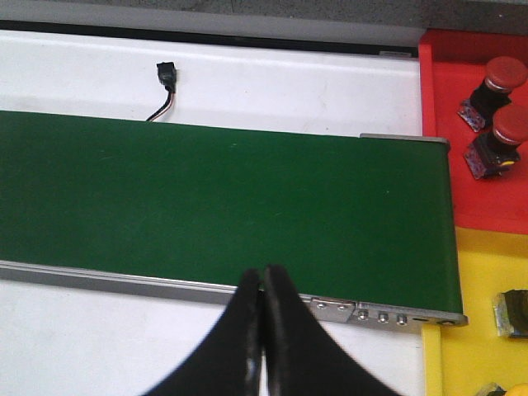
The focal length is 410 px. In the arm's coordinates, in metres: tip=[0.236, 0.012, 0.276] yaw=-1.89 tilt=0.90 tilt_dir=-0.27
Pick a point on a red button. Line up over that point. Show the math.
Red button: at (506, 72)
Going straight down, the gripper lands at: (290, 378)
Offset right in the image ≈ 0.216 m
Offset up in the image ≈ 0.257 m
Image right, in the arm's axes = (cos(yaw), sin(yaw)) = (cos(-1.89), sin(-1.89)) = (-0.314, -0.949)
Image up, in the arm's axes = (-sin(yaw), cos(yaw)) = (0.949, -0.314)
Move = offset right × image right + offset up × image up = 0.216 × (-0.314, -0.949) + 0.257 × (0.949, -0.314) = (0.176, -0.286) m
Target = tip + move = (0.236, 0.012) + (0.176, -0.286) = (0.412, -0.274) m
Distance to move = √(0.176² + (-0.286)²) = 0.336 m
Already lined up (within 0.02 m)? 0.336 ≥ 0.02, so no
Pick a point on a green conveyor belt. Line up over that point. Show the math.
Green conveyor belt: at (187, 202)
Going straight down, the gripper lands at: (290, 378)
Offset right in the image ≈ -0.080 m
Offset up in the image ≈ 0.138 m
Image right, in the arm's axes = (cos(yaw), sin(yaw)) = (cos(-1.89), sin(-1.89)) = (-0.314, -0.949)
Image up, in the arm's axes = (-sin(yaw), cos(yaw)) = (0.949, -0.314)
Move = offset right × image right + offset up × image up = -0.080 × (-0.314, -0.949) + 0.138 × (0.949, -0.314) = (0.156, 0.033) m
Target = tip + move = (0.236, 0.012) + (0.156, 0.033) = (0.392, 0.045) m
Distance to move = √(0.156² + 0.033²) = 0.159 m
Already lined up (within 0.02 m)? 0.159 ≥ 0.02, so no
